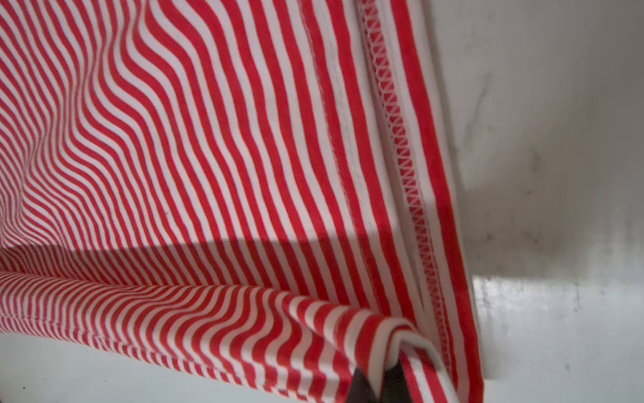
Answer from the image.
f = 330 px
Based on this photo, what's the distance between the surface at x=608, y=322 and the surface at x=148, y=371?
Around 27.3cm.
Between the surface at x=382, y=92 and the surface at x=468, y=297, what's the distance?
Around 6.7cm.
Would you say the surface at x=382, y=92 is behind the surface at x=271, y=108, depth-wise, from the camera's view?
No.
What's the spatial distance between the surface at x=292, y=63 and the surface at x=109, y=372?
Around 29.4cm.
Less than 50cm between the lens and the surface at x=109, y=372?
Yes.
